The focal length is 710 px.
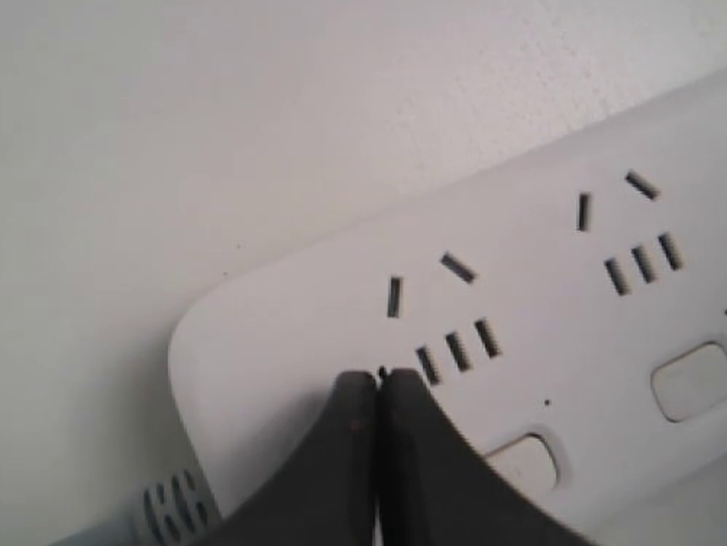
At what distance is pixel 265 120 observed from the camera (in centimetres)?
15.9

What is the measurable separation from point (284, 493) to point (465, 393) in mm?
62

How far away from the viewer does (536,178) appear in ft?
0.47

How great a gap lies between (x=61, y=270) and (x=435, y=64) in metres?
0.10

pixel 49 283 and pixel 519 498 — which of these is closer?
pixel 519 498

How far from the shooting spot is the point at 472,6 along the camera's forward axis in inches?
6.70

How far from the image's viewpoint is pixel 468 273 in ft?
0.45

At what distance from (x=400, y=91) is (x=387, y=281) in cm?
5.4

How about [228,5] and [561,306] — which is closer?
[561,306]

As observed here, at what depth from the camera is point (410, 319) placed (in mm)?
134

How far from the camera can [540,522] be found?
7.3 centimetres

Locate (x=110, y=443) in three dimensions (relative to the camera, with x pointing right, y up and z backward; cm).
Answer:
(-5.2, -3.5, -14.8)

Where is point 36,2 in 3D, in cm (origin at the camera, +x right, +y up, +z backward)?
(-7.0, 5.8, -15.4)

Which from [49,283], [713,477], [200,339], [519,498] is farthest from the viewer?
[713,477]

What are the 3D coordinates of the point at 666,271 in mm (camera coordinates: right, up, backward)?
(61, 0, -143)

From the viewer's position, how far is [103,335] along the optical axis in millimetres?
151

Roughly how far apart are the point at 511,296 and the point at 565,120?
0.06 metres

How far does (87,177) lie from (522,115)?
0.10m

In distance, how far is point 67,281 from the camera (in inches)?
5.92

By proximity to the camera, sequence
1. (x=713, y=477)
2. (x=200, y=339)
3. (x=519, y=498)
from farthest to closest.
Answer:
(x=713, y=477) → (x=200, y=339) → (x=519, y=498)

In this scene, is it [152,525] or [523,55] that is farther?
[523,55]

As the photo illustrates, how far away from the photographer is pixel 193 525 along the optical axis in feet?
0.44

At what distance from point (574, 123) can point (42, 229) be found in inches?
4.81
